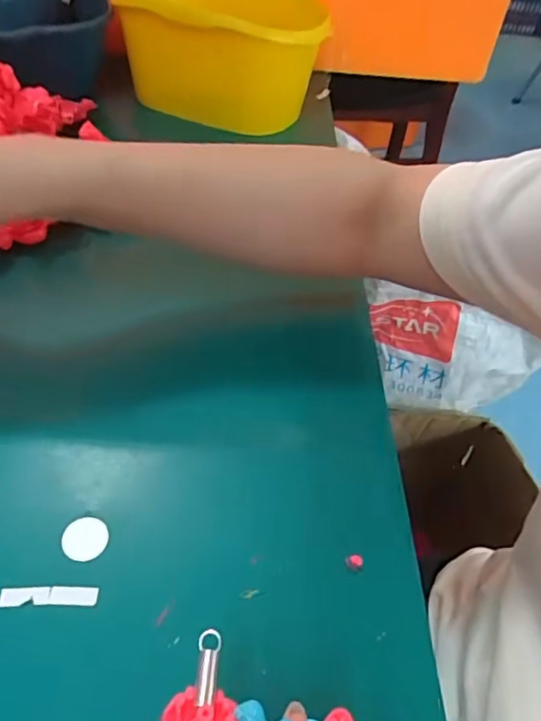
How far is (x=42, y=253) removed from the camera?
0.386m

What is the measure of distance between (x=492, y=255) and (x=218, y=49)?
1.162 feet

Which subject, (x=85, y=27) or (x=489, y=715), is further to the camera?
(x=85, y=27)

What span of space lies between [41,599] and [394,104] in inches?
60.71

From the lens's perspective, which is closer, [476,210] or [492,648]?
[476,210]

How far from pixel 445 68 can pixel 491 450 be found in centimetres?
53.7

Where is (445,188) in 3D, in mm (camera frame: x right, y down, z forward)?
(86, -86, 269)

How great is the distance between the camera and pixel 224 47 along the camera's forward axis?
18.76 inches

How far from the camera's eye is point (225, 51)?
0.481 metres

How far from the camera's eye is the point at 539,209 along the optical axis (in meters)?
0.236

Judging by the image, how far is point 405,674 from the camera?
0.228 metres

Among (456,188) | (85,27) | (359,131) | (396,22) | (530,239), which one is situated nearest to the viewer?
(530,239)

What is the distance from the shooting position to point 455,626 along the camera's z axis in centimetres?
37.7

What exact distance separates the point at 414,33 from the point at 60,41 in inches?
16.75

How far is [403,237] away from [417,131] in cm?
171.8

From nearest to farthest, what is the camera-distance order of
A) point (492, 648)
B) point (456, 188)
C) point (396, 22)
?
point (456, 188)
point (492, 648)
point (396, 22)

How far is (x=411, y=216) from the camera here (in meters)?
0.294

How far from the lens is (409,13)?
62.7 centimetres

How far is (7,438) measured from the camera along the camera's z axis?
0.296 metres

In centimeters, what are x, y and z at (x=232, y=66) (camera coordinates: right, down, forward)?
(-3.6, -27.5, 49.9)

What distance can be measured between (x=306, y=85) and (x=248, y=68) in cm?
7.4

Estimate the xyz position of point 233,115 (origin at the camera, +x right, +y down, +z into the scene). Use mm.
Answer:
(-39, -259, 565)

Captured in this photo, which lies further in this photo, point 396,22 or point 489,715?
point 396,22
